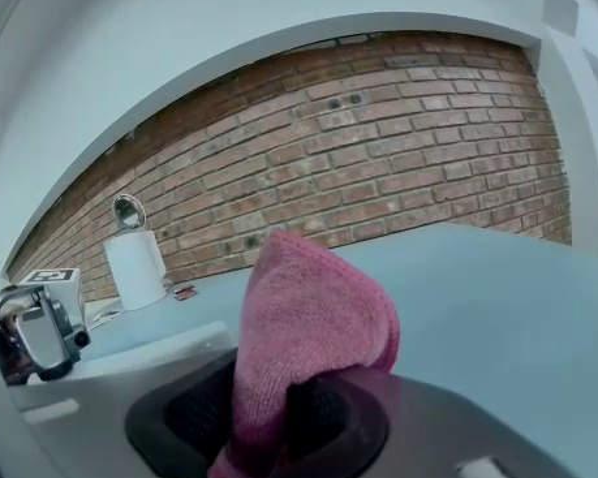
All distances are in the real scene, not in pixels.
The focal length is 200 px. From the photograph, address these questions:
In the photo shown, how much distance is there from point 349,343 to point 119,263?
604mm

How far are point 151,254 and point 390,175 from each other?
0.762m

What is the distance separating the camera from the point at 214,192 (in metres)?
0.610

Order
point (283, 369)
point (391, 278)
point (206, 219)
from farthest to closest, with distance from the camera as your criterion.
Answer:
point (206, 219) → point (391, 278) → point (283, 369)

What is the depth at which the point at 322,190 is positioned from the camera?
589mm

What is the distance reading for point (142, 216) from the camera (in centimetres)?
48.9

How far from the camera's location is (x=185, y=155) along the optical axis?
0.600 meters

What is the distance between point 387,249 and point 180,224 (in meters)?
0.660

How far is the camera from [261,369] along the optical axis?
7.2cm

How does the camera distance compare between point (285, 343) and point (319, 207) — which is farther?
point (319, 207)

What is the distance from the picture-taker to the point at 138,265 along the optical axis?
43.4cm

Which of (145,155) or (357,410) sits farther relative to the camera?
(145,155)

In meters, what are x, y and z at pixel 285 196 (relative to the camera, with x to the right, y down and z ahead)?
(-0.038, -0.132, 0.598)

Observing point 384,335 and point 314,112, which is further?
point 314,112

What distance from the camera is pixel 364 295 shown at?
9.3 centimetres

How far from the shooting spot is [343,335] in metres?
0.082

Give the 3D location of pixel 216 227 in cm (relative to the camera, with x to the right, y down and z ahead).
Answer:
(-27.3, -4.2, 62.3)

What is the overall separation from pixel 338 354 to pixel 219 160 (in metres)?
0.666

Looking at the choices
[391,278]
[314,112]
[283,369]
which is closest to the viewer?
[283,369]

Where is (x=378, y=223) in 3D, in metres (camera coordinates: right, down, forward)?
(0.238, -0.048, 0.588)

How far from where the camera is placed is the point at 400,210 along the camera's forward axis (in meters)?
0.579

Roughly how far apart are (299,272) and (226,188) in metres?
0.590

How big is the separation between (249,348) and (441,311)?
19.9 cm
